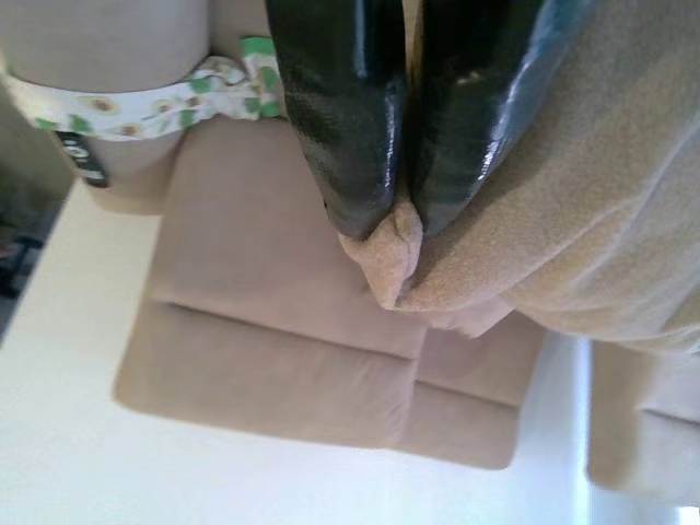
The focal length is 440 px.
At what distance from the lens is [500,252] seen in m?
0.101

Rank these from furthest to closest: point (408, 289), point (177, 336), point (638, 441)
point (638, 441), point (177, 336), point (408, 289)

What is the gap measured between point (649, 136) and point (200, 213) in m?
0.842

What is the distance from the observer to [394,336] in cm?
93.5

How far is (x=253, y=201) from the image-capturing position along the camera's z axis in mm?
857

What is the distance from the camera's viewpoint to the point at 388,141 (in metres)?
0.062

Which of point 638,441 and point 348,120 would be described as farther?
point 638,441

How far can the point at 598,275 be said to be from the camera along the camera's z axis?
0.121 m

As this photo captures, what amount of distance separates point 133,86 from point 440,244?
675mm

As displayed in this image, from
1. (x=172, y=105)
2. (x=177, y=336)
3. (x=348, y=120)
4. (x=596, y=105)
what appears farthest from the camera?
(x=177, y=336)

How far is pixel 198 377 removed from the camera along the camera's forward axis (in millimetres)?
849

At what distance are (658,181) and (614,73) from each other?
0.111 ft

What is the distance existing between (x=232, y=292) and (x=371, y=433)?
0.413 meters

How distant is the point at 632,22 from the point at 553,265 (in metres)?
0.052

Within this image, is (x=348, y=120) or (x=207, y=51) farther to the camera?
(x=207, y=51)

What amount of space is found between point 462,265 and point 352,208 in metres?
0.040

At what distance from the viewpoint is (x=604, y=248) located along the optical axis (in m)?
0.099

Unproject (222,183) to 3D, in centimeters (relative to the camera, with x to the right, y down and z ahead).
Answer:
(-25.6, -16.7, 84.2)

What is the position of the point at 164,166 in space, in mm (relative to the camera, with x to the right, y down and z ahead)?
(-376, -203, 856)

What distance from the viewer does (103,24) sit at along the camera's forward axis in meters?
0.522

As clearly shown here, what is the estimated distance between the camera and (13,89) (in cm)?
63.1

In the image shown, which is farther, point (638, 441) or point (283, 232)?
point (638, 441)

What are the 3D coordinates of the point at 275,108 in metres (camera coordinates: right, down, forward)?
(-0.151, -0.306, 0.826)
